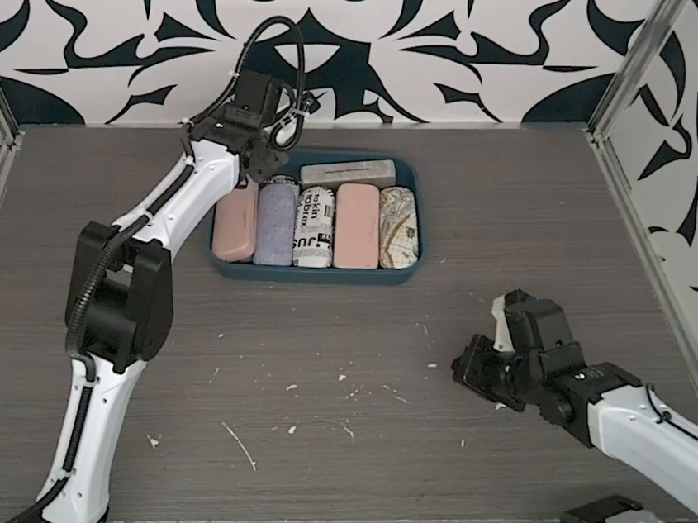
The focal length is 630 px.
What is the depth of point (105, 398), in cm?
62.3
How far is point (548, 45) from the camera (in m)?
1.143
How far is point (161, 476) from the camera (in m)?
0.838
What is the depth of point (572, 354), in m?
0.690
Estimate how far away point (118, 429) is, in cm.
66.7
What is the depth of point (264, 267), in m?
0.967
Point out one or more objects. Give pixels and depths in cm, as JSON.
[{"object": "map print glasses case", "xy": [399, 235], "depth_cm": 99.0}, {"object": "grey felt flat glasses case", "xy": [382, 171], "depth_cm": 105.2}, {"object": "text print glasses case", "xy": [312, 236], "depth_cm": 98.8}]
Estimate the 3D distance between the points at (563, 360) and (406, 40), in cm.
64.2
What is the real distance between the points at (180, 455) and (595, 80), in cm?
100.5
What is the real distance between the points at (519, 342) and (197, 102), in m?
0.762
